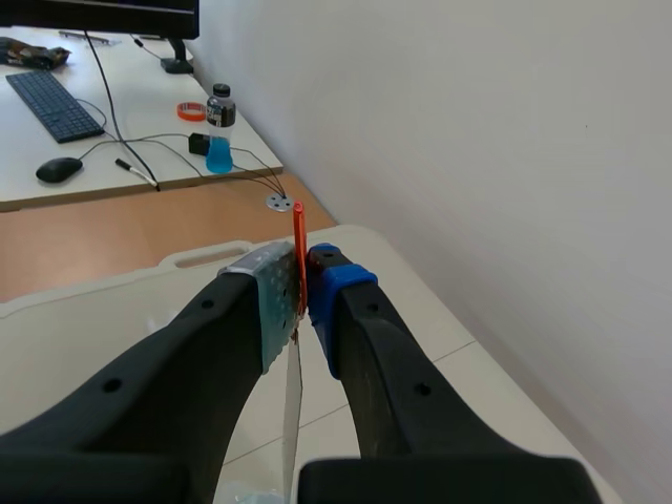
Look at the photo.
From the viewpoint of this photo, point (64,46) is 142.9 cm away.
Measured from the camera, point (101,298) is 48.3 cm away.
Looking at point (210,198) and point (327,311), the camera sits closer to point (327,311).
